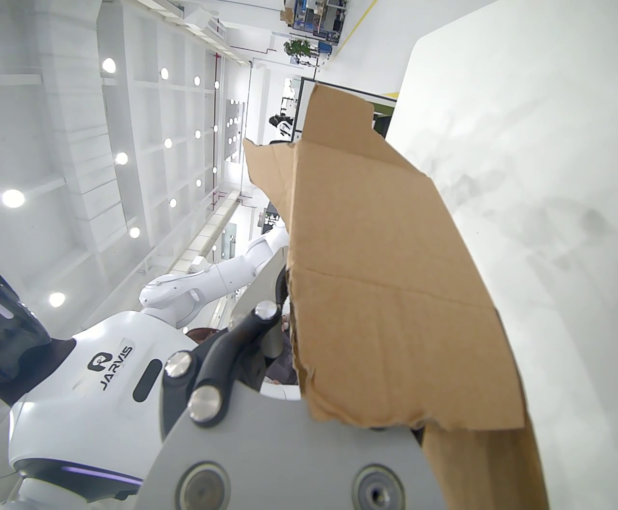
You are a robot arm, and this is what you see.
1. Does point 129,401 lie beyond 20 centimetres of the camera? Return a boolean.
True
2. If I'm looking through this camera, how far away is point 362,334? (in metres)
0.067 metres
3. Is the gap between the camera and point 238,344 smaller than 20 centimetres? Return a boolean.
True
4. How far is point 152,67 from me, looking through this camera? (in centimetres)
451.8 centimetres
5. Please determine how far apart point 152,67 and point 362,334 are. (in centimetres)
658.2 centimetres
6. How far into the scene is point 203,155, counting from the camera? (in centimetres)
690.0 centimetres
